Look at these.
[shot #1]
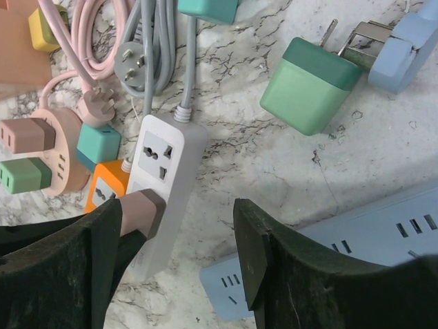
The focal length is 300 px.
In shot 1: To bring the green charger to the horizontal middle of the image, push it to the left.
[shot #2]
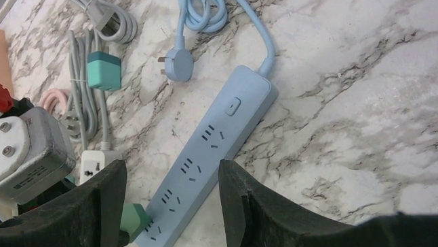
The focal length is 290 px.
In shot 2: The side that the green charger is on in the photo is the left.
